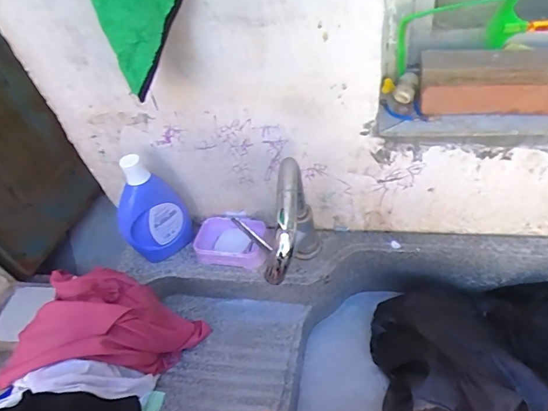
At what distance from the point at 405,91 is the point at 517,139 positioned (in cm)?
16.3

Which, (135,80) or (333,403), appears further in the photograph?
(333,403)

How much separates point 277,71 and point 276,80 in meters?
0.013

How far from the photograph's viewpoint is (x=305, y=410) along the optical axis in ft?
2.247

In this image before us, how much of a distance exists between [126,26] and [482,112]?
0.457 meters

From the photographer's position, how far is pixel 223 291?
0.762 meters

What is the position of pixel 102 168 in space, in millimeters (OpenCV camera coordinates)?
(-305, -67, 771)

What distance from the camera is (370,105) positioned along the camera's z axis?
533 mm

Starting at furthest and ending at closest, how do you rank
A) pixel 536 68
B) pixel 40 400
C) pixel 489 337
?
pixel 489 337 → pixel 40 400 → pixel 536 68

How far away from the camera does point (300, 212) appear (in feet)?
2.065

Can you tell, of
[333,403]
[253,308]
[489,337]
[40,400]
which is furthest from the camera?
[253,308]

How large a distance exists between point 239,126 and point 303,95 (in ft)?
0.386

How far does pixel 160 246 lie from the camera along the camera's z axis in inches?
29.30

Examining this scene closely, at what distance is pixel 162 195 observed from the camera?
0.707m

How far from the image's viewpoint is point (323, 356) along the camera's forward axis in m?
0.735

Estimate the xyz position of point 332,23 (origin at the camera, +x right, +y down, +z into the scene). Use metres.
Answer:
(0.069, -0.211, 0.467)

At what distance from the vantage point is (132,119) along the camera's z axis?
0.665m

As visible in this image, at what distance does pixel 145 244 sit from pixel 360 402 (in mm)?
453

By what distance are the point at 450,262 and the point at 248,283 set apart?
0.357 m

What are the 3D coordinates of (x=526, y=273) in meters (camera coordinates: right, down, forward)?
(0.443, 0.120, 0.669)

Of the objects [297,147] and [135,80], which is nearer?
[135,80]

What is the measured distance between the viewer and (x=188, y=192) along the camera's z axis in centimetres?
76.3

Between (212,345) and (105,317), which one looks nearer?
(105,317)
